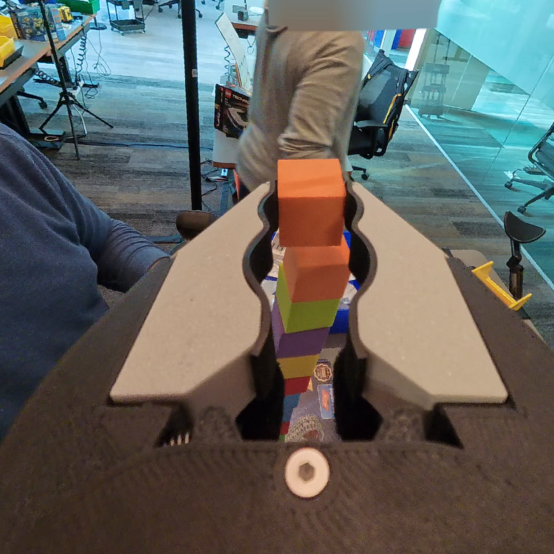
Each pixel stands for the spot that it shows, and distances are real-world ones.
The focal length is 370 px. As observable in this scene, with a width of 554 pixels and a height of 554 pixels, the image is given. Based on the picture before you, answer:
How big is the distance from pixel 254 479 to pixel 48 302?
48.1cm

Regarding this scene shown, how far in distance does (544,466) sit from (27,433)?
0.079 metres

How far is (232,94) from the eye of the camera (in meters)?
1.848

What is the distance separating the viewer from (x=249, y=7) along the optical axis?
2607 millimetres

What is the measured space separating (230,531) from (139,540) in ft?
0.035

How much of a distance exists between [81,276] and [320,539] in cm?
52.5

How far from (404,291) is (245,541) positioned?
0.054 m

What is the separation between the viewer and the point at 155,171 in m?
2.794

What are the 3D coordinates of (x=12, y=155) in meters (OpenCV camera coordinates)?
(-0.305, -0.147, 0.439)

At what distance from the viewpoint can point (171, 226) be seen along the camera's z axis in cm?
243.3

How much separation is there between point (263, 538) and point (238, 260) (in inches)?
2.27

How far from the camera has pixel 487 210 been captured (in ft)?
9.625

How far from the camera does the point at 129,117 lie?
328.3 centimetres

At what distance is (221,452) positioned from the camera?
0.057 meters

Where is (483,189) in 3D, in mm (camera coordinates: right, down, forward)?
(1900, -826, 3126)

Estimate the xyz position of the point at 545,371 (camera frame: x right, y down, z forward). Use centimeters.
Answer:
(4.9, 1.7, 6.6)

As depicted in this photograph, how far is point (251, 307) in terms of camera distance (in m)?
0.082

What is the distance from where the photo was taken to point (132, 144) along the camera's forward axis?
2.991m
